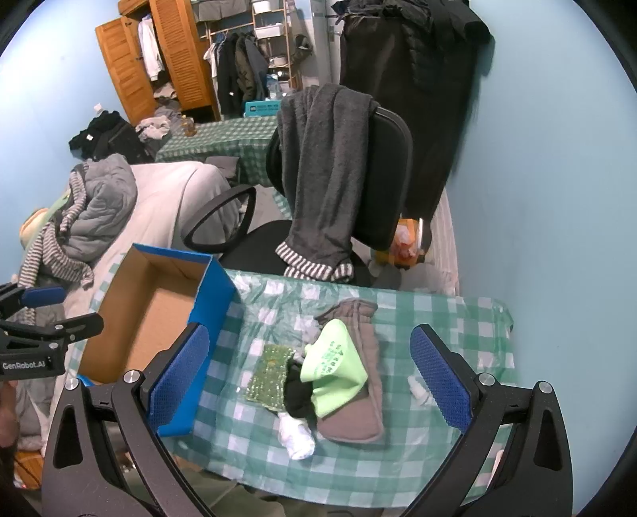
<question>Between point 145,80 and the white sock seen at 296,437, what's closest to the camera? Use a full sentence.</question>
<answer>Comparing how far point 145,80 and the white sock seen at 296,437 are from the camera, the nearer is the white sock seen at 296,437.</answer>
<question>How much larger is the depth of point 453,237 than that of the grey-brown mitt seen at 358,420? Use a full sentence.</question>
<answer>Subtracting the depth of the grey-brown mitt seen at 358,420 from that of point 453,237 gives 563 millimeters.</answer>
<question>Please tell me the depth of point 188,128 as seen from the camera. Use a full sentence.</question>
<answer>From where the picture was taken, point 188,128 is about 1636 millimeters away.</answer>
